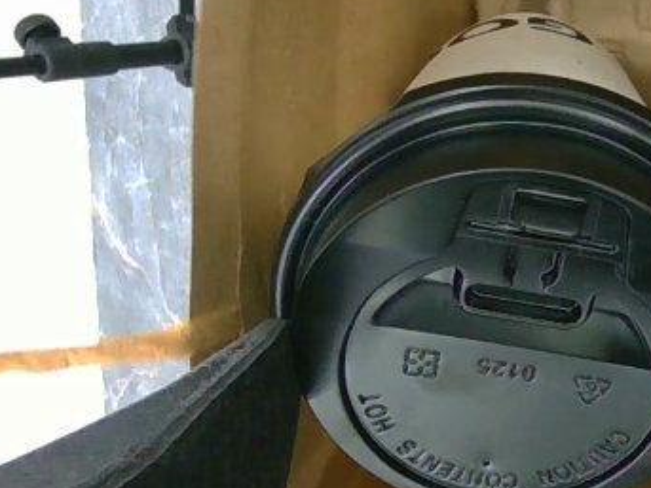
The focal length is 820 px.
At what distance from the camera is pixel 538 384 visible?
141 mm

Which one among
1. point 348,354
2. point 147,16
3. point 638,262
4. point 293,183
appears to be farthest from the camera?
point 147,16

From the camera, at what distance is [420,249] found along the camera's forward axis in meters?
0.132

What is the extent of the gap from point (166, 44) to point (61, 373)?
1.398 ft

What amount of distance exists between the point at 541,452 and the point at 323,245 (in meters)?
0.057

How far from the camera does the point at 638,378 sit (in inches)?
5.32

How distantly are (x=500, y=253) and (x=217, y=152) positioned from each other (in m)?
0.056

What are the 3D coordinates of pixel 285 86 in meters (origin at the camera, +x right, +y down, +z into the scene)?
(-0.007, -0.032, 0.172)

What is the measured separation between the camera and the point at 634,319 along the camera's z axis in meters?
0.128

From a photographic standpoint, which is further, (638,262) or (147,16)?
(147,16)

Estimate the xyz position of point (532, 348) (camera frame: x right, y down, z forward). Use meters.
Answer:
(0.035, 0.018, 0.138)

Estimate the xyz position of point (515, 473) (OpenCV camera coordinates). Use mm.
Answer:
(36, 43, 152)

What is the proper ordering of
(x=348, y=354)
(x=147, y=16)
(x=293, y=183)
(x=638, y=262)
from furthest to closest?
(x=147, y=16)
(x=293, y=183)
(x=348, y=354)
(x=638, y=262)

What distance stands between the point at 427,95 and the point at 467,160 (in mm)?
15

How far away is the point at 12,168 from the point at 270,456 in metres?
0.658

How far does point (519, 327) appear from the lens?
136 mm

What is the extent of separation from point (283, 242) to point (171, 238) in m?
0.562

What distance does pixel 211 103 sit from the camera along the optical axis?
0.505 feet

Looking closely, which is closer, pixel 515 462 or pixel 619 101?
pixel 619 101

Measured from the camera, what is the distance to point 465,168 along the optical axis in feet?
0.406

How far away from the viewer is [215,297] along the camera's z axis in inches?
6.06

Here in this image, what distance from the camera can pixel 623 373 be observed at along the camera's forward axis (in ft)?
0.445

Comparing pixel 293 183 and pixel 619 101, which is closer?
pixel 619 101
